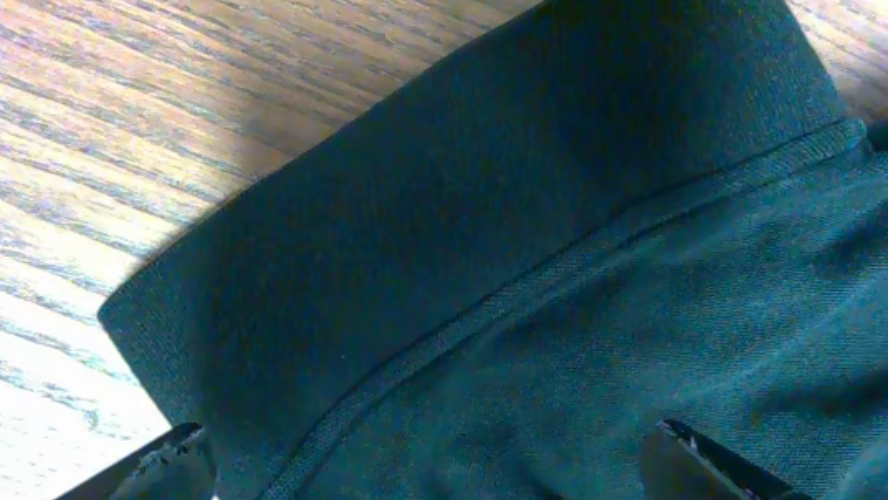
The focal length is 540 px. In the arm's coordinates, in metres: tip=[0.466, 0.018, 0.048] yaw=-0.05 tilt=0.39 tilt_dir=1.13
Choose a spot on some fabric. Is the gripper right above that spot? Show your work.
Fabric: pixel (604, 242)
Going straight down, the gripper lands at: (400, 370)
Gap right in the picture ≈ 0.053 m
Gap up in the picture ≈ 0.035 m
Picture right, in the arm's axes = (cos(yaw), sin(yaw)) = (cos(-0.05), sin(-0.05)) = (0.999, -0.050)
Picture up, in the arm's axes = (-sin(yaw), cos(yaw)) = (0.050, 0.999)
Move = gap right × picture right + gap up × picture up = 0.053 × (0.999, -0.050) + 0.035 × (0.050, 0.999) = (0.055, 0.032) m
New position = tip + move = (0.466, 0.018) + (0.055, 0.032) = (0.521, 0.050) m
Length of the move = √(0.055² + 0.032²) = 0.064 m
Lined up (within 0.02 m)? 0.064 ≥ 0.02, so no
